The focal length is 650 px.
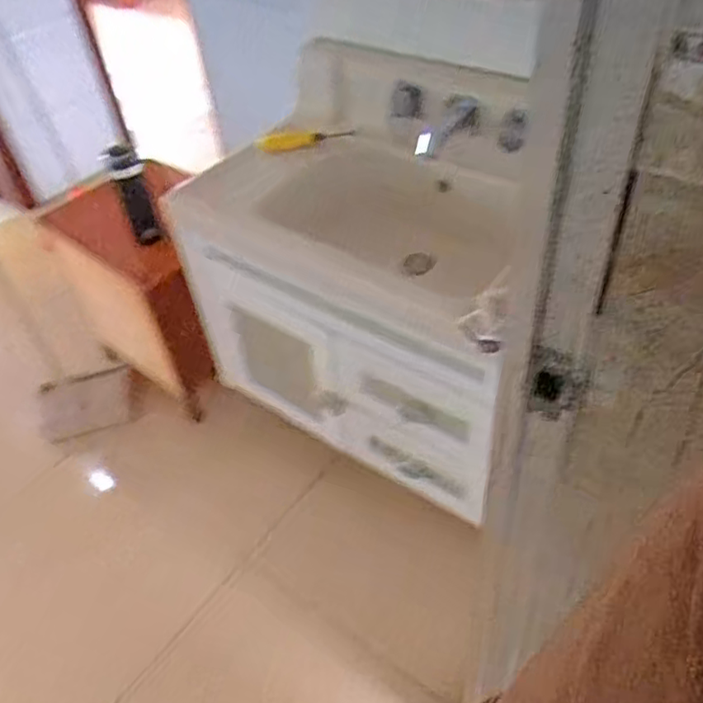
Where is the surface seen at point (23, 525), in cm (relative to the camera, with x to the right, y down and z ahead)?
(-75.8, 40.1, 150.9)

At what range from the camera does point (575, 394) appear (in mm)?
473

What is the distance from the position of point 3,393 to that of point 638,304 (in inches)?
66.58

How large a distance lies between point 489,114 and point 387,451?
0.692m

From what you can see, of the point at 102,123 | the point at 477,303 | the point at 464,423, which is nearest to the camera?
the point at 477,303

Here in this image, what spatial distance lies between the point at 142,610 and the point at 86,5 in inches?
78.52

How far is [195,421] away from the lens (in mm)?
1664

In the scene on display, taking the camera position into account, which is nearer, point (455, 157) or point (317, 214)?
point (455, 157)

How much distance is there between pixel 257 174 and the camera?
1335 millimetres

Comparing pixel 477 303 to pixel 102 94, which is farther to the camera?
pixel 102 94

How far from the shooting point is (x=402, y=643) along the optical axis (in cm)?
125.4

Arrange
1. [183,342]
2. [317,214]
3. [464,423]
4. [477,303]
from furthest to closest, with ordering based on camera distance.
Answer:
[183,342], [317,214], [464,423], [477,303]

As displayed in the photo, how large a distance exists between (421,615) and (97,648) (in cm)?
67.7

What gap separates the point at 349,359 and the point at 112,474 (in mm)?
703

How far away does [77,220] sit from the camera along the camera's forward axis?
5.834 feet

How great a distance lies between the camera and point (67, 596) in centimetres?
141.3

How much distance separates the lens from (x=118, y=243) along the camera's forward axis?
1.770 m

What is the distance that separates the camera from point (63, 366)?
66.91 inches

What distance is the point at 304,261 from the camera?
1028 mm

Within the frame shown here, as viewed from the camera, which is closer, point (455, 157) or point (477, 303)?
point (477, 303)

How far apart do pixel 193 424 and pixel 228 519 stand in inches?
12.03

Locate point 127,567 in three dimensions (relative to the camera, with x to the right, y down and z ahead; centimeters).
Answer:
(-49.4, 47.5, 143.8)

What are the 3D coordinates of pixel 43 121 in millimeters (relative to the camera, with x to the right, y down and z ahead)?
(-1016, -758, 2152)
